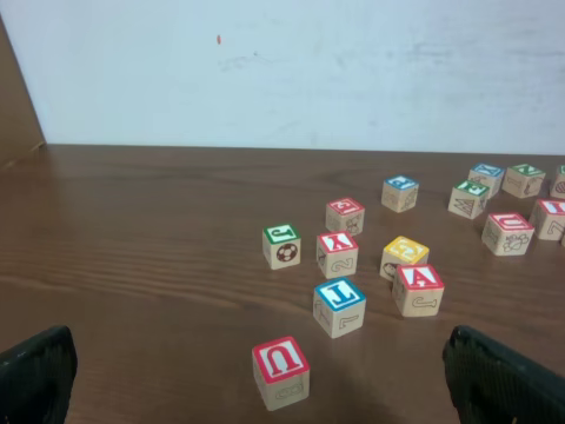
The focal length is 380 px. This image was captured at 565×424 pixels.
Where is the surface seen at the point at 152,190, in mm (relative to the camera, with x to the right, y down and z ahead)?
(-180, -30, 518)

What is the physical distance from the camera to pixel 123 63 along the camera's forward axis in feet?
1.93

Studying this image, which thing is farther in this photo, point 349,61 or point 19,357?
point 349,61

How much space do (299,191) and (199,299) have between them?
0.22 metres

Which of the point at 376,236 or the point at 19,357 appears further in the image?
the point at 376,236

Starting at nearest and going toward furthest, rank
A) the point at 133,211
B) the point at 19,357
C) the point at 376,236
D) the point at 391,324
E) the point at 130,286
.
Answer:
the point at 19,357
the point at 391,324
the point at 130,286
the point at 376,236
the point at 133,211

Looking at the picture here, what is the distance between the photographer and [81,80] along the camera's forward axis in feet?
2.01

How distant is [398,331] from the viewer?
0.31 m

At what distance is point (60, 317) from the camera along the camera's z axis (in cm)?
32.0

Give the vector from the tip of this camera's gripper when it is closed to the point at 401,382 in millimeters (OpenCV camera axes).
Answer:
(89, 84, 174)

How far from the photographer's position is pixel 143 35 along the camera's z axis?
56.4 cm

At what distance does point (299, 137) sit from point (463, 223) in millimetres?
281

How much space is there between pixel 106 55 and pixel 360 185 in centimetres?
44.3

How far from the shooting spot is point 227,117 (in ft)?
2.01

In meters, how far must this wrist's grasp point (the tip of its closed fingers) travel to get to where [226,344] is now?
0.22

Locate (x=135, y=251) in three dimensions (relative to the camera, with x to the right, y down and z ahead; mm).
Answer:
(-157, 42, 400)

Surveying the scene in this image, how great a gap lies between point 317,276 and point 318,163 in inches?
10.03

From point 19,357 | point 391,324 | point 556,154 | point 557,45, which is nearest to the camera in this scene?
point 19,357

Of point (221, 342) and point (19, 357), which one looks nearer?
point (19, 357)

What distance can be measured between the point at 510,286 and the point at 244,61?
443mm

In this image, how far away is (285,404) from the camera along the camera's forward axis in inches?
9.92

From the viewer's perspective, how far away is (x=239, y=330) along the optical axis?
1.011 ft

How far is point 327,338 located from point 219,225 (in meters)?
0.19

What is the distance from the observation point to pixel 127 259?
0.39 metres

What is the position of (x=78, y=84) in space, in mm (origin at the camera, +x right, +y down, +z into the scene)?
(-343, -214, 617)

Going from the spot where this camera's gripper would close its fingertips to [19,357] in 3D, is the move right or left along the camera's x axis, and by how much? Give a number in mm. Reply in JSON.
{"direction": "left", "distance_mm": 45}

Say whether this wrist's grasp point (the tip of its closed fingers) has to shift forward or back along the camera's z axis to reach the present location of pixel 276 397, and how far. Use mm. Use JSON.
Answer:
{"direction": "forward", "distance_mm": 150}
